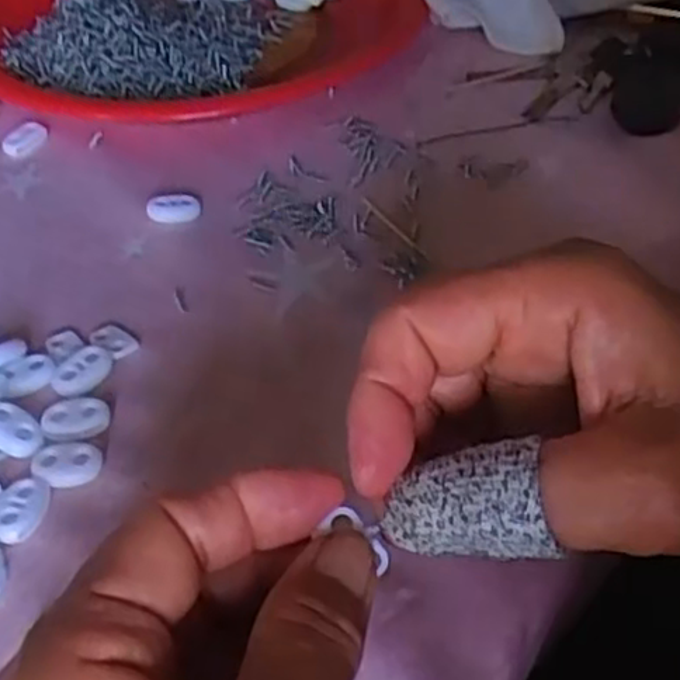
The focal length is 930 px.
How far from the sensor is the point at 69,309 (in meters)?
0.36

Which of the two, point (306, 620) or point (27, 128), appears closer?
point (306, 620)

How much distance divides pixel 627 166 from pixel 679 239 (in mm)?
44

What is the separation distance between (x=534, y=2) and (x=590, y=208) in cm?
14.6

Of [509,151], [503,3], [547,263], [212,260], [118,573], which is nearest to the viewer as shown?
[118,573]

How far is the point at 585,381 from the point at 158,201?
0.23 meters

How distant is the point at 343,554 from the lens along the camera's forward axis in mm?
210

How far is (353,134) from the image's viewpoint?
1.429 ft

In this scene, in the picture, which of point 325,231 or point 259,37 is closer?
point 325,231

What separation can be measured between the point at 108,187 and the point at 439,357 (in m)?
0.24

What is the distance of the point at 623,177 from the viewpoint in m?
0.40

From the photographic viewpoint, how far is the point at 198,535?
0.20 metres

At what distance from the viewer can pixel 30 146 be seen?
434 mm

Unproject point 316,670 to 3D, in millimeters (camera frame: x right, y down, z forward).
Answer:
(-4, 62, 176)

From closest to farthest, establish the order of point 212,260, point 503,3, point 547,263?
point 547,263 → point 212,260 → point 503,3

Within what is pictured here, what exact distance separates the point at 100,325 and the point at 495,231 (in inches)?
6.44

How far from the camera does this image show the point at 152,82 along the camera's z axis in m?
0.46

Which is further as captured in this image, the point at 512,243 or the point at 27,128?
the point at 27,128

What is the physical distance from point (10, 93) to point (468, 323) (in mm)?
314

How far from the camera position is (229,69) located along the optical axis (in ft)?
1.55

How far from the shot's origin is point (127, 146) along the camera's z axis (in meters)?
0.43

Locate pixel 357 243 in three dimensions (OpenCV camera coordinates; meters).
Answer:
(0.007, -0.039, 0.379)

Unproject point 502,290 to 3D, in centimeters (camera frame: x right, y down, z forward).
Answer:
(3.8, -1.2, 21.5)
